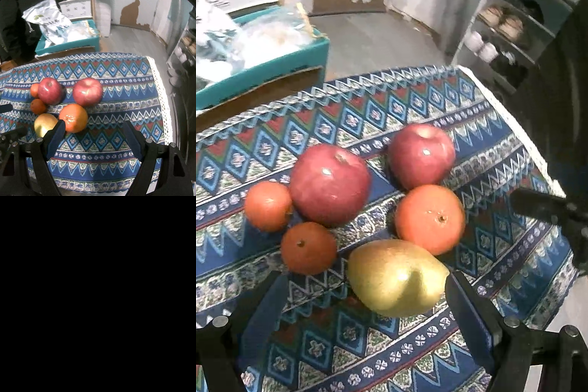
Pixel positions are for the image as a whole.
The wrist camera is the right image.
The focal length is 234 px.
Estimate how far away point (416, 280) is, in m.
0.15
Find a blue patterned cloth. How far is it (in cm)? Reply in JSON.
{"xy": [329, 353], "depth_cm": 17.4}
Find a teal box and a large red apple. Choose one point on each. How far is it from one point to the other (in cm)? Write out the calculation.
Teal box: pixel (245, 83), depth ≈ 32.2 cm
Large red apple: pixel (331, 186), depth ≈ 17.4 cm
Gap across the image ≈ 27.1 cm
Depth gap = 32.2 − 17.4 = 14.8 cm
Distance = √(gap across the image² + depth gap²) = √(27.1² + 14.8²) = 30.9 cm
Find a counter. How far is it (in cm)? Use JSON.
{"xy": [500, 136], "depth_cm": 30.0}
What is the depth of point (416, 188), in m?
0.21
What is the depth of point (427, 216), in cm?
19.0
